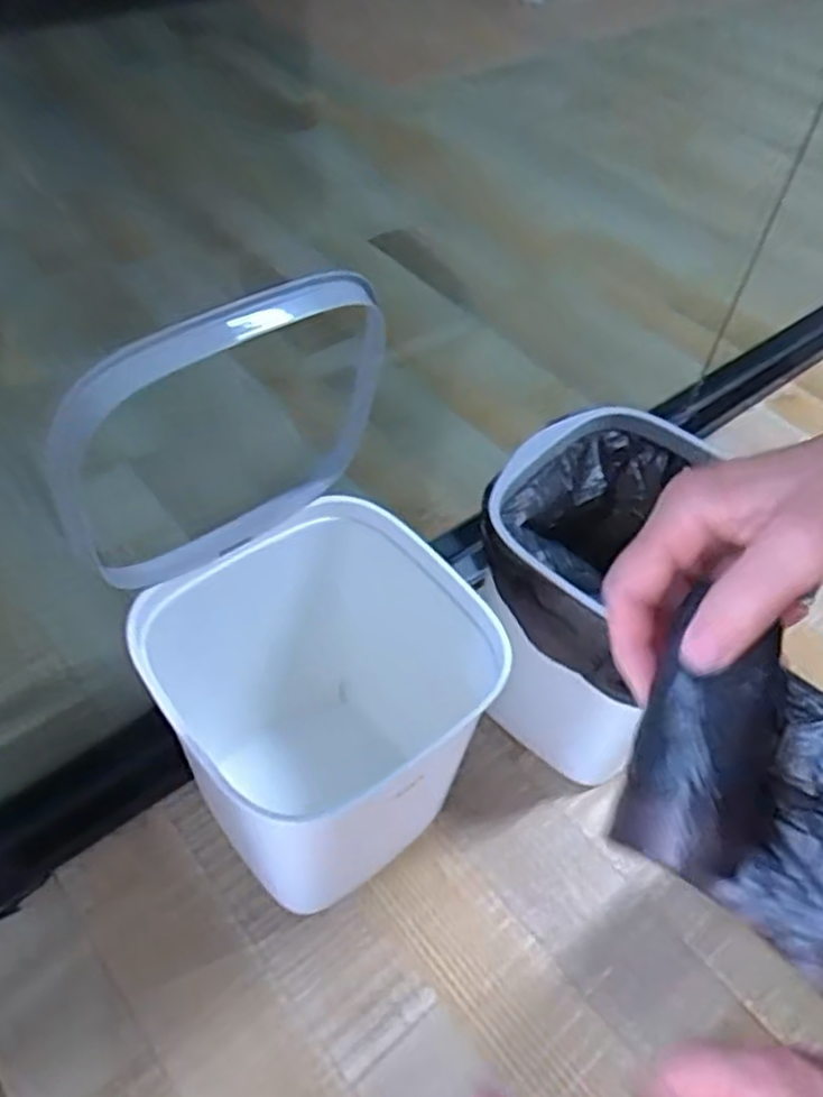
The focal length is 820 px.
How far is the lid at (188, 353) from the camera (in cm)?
52.8
